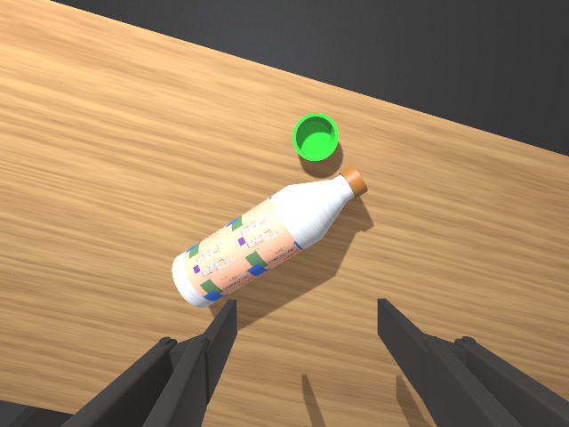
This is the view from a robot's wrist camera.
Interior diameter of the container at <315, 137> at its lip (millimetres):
39
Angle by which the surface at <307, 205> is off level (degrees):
33
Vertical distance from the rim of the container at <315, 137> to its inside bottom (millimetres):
14
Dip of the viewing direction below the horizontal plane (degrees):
76
